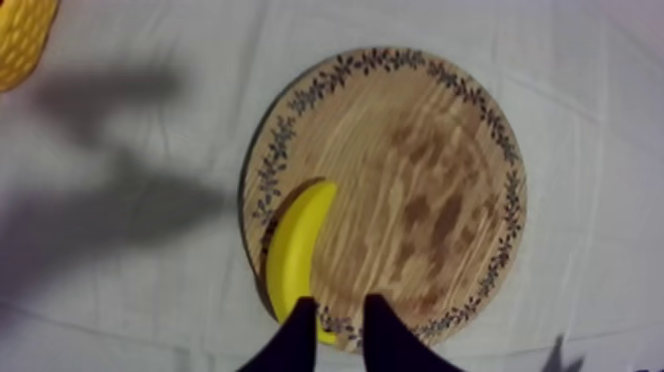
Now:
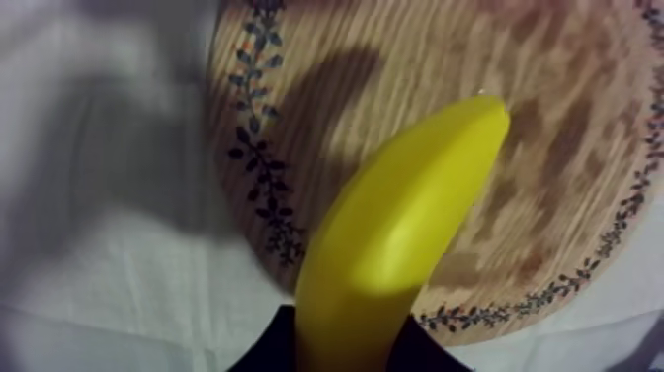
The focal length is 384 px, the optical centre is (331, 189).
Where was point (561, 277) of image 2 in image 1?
[453, 309]
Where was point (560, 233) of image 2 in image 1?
[448, 279]
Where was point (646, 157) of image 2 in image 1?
[506, 229]
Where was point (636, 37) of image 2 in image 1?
[492, 155]
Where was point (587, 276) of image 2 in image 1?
[473, 309]
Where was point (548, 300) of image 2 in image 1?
[446, 325]
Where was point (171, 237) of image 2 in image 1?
[202, 266]
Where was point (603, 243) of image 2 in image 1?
[481, 287]
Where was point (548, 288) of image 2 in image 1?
[445, 316]
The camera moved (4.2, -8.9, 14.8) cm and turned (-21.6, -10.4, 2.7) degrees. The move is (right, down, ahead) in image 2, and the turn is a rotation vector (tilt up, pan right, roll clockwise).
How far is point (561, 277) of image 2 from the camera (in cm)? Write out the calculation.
Same point in image 1: (453, 309)
Lens distortion: too large to triangulate
Depth ~ 24.0 cm
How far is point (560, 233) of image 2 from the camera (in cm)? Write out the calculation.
Same point in image 1: (448, 279)
Lens distortion: too large to triangulate
Depth ~ 23.2 cm
